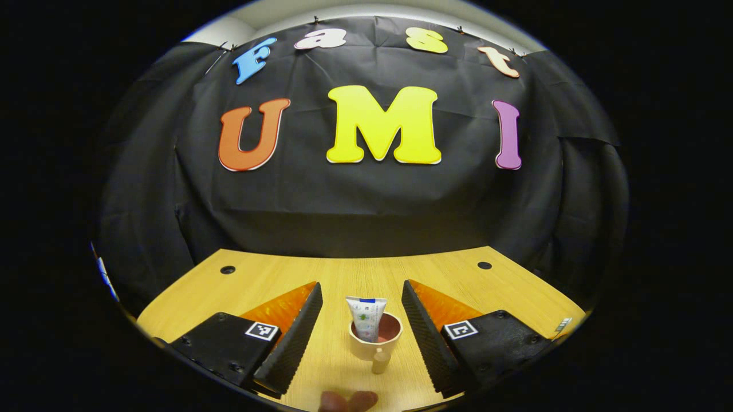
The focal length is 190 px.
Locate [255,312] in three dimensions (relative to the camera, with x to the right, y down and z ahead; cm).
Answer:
(-6.2, 6.7, 7.4)

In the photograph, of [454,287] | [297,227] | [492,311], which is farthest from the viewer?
[297,227]

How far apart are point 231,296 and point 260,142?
1.772 feet

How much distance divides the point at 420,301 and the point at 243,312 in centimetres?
40.3

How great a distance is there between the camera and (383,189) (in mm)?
539

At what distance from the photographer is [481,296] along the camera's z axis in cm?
34.5

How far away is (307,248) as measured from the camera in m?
0.57

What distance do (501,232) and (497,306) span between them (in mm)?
443

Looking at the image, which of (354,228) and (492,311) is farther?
(354,228)

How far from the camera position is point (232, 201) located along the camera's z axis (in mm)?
517

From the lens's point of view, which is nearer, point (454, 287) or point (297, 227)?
point (454, 287)

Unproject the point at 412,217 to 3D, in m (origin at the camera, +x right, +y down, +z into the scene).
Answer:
(0.150, 0.028, 0.560)

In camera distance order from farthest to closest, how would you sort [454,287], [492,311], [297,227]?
[297,227]
[454,287]
[492,311]

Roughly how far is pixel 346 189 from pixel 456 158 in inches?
14.65

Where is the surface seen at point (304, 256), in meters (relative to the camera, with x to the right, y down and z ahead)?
(-0.206, 0.181, 0.581)

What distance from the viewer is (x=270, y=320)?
0.07 m

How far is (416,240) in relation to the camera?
588 millimetres

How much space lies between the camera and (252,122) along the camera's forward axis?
49.3cm

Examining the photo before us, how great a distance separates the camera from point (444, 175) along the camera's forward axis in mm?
537

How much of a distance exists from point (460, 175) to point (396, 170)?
21.4 centimetres

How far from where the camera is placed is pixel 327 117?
51.0 centimetres

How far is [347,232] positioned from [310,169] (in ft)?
0.81
